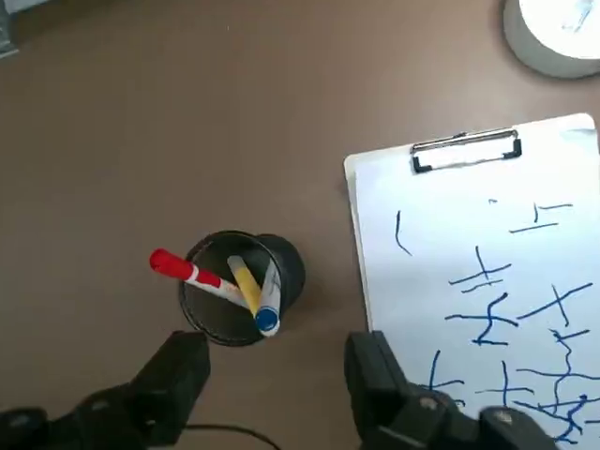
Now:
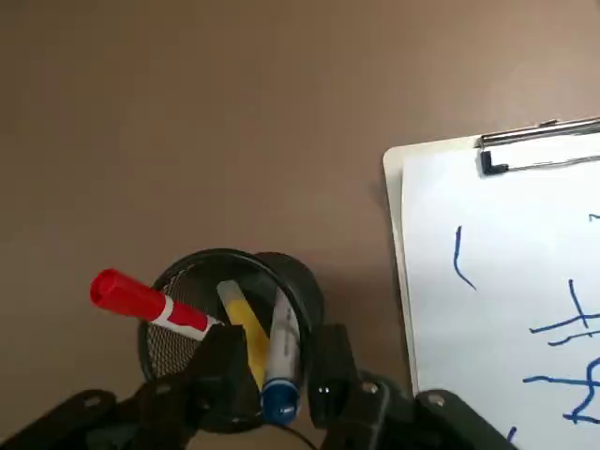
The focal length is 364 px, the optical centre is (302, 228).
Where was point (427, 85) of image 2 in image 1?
[374, 107]
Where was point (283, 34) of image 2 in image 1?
[268, 70]
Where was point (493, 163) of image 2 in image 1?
[420, 165]
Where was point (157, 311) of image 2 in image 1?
[189, 274]
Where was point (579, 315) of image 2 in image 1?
[482, 271]
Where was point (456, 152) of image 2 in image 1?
[395, 157]
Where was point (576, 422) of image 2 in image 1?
[480, 344]
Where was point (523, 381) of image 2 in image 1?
[445, 318]
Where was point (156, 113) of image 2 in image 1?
[176, 133]
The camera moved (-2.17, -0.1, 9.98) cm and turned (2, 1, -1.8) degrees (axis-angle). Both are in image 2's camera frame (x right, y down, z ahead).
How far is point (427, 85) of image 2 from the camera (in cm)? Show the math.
In image 1: (374, 107)
Lens distortion: small
With the camera's turn undone = (374, 107) rotated by (-2, -1, 1.8) degrees = (370, 124)
Shift in x = 370 - 427 = -57 px
Pixels from centre = 370 - 302 = 68 px
Depth = (focal length · move right - pixels from centre · move ahead) / shift = (364 · (-2.17) - 68 · 9.98) / (-57) = (-789.88 - 678.64) / (-57) = -1468.52 / (-57) = 25.8 cm
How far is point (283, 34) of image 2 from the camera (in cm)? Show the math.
In image 1: (268, 70)
Lens distortion: small
With the camera's turn undone = (268, 70) rotated by (-2, -1, 1.8) degrees = (267, 84)
Shift in y = 84 - 34 = 50 px
Pixels from centre = 84 - 228 = -144 px
Depth = (focal length · move down - pixels from centre · move ahead) / shift = (364 · (-0.1) - (-144) · 9.98) / 50 = (-36.4 - (-1437.12)) / 50 = 1400.72 / 50 = 28.0 cm
